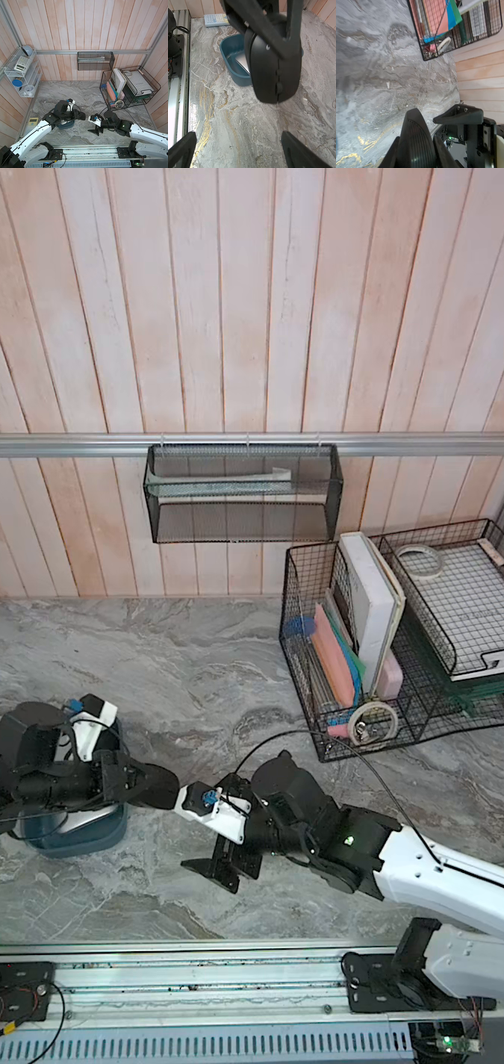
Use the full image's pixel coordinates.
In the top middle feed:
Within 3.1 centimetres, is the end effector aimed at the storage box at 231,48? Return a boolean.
False
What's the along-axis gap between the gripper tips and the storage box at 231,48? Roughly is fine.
0.29 metres
